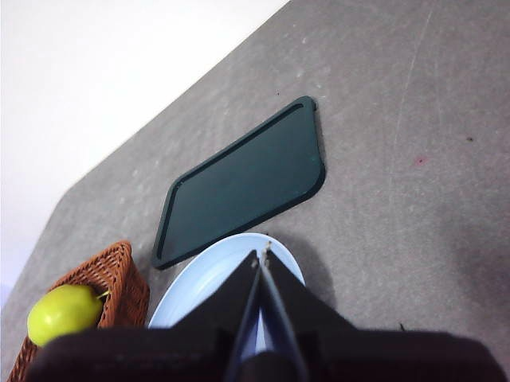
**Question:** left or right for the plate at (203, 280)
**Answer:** left

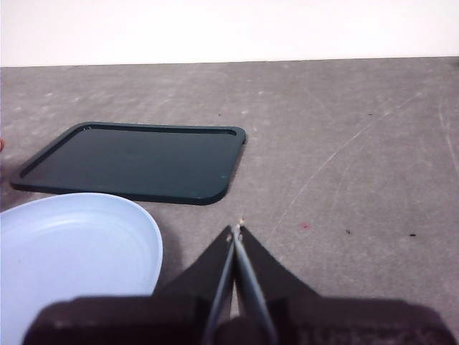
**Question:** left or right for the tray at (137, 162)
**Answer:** left

